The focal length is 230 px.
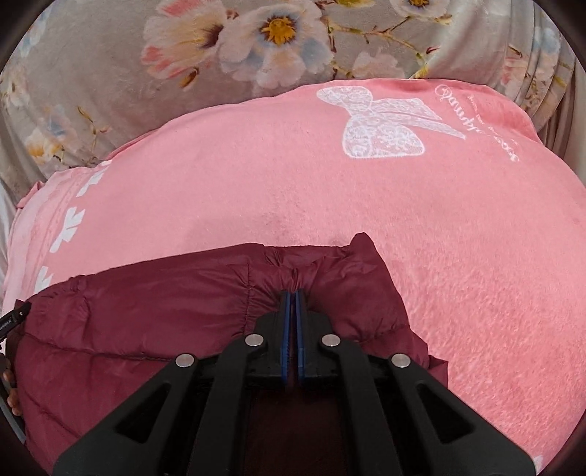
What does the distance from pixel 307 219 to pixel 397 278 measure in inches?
3.40

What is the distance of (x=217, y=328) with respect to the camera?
0.380 feet

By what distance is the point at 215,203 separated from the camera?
0.22 m

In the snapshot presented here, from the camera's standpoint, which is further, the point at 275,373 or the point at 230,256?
the point at 230,256

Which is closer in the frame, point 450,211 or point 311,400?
point 311,400

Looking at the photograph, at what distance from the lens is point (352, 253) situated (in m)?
0.13

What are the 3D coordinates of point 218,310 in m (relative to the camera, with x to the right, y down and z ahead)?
(-0.044, 0.043, 0.123)

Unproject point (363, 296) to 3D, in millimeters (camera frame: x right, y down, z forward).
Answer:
(37, 30, 110)

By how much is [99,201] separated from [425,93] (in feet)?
2.28

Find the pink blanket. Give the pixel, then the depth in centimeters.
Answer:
(366,205), 18.3 centimeters

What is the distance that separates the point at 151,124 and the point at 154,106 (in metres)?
0.05

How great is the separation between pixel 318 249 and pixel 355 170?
4.62 inches

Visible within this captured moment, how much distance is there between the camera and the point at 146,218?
239 mm

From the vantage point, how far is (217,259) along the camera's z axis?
143 mm

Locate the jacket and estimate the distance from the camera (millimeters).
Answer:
[147, 311], 124 millimeters

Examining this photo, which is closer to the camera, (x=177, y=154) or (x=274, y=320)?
(x=274, y=320)

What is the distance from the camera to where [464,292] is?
0.381 feet

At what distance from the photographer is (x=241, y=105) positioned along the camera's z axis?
38.0 cm

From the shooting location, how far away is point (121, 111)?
0.33 meters
